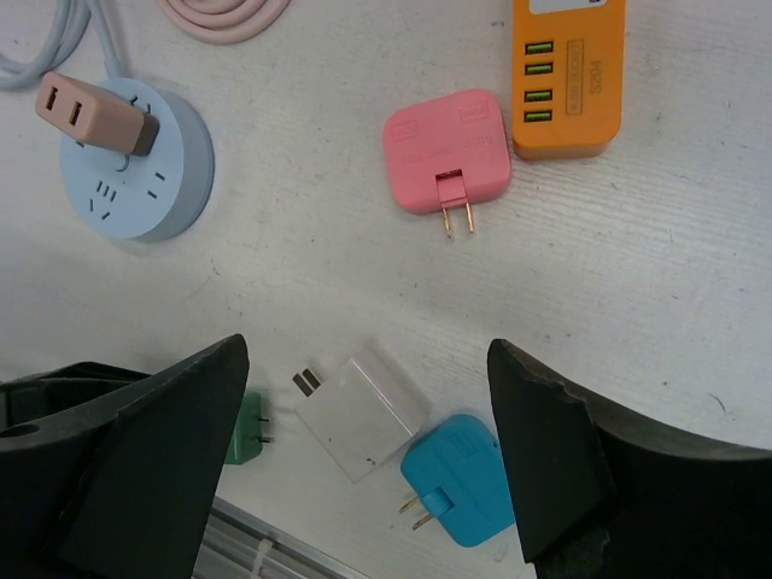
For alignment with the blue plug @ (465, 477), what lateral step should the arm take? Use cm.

right by 5.0 centimetres

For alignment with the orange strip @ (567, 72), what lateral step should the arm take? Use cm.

right by 8.9 centimetres

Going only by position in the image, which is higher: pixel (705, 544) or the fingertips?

the fingertips

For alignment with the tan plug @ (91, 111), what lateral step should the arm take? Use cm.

left by 14.9 centimetres

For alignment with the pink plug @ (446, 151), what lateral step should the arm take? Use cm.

right by 3.7 centimetres

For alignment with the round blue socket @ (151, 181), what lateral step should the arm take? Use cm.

left by 14.1 centimetres

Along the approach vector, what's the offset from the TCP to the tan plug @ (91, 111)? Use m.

approximately 0.146 metres

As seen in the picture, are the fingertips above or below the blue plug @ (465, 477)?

above

